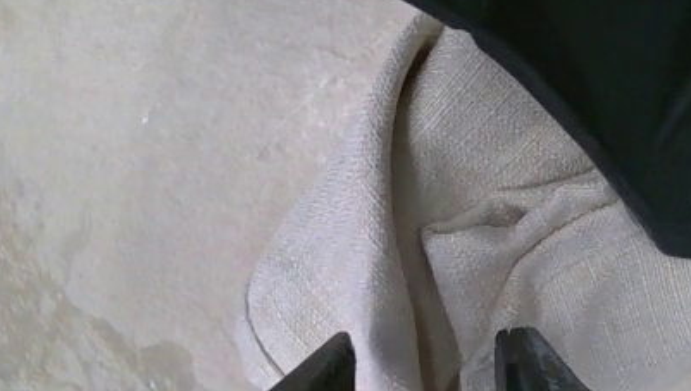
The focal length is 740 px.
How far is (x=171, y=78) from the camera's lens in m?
0.206

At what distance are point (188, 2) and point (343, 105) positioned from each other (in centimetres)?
4.8

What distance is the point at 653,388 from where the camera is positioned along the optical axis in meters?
0.170

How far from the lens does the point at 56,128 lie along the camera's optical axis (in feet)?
0.740

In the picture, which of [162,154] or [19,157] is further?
[19,157]

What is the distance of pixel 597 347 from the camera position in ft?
0.520

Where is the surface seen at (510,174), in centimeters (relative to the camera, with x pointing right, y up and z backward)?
(3.7, 0.5, -16.3)

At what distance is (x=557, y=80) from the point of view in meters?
0.115

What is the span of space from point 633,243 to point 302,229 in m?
0.085

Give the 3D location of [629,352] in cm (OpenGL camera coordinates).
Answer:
(6.4, -3.5, -15.8)

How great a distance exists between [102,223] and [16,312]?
0.165ft

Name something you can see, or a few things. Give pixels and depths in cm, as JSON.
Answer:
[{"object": "napkin", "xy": [390, 298], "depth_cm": 16.7}]

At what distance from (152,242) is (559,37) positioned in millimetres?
147

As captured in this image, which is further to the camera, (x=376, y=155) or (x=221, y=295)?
(x=221, y=295)

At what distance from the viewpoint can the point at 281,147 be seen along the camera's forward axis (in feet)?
0.648

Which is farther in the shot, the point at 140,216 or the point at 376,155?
the point at 140,216

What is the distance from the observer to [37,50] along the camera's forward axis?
0.221 m

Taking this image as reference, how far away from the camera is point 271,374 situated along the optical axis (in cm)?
21.8
